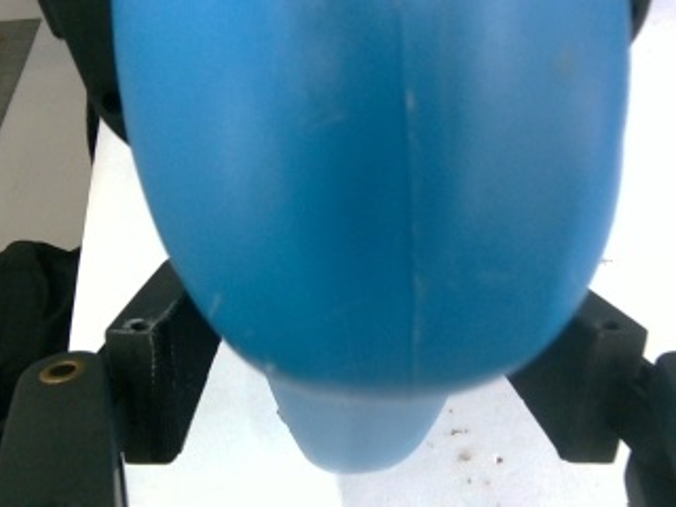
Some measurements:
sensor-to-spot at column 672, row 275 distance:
25.0 centimeters
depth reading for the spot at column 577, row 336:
7.5 centimeters
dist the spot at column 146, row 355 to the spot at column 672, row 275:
27.3 centimeters
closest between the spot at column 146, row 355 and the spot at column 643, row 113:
the spot at column 146, row 355
